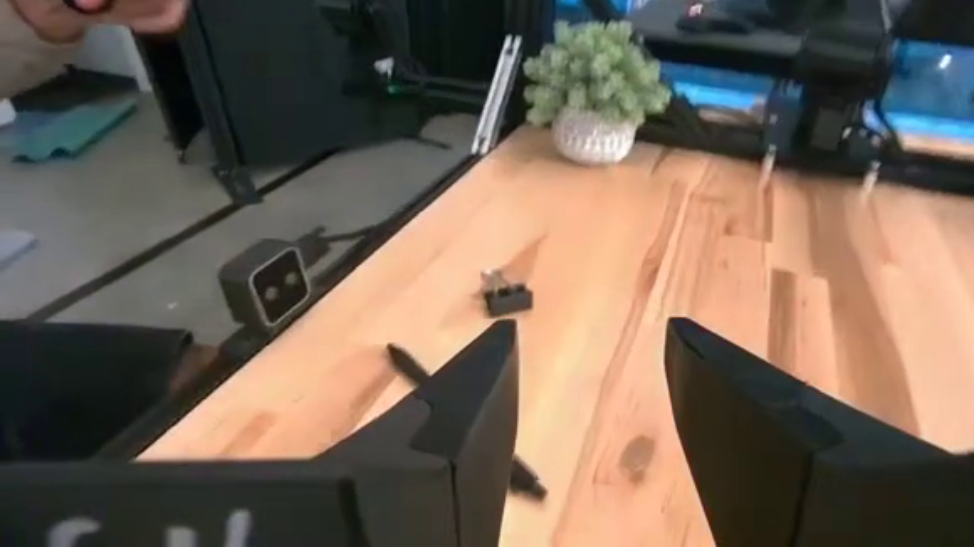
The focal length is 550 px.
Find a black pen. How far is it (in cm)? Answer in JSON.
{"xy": [524, 485], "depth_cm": 27.7}
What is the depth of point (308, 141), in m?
2.49
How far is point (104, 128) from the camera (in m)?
2.76
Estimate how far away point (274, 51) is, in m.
2.19
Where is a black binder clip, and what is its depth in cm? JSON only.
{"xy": [509, 297], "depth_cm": 39.0}
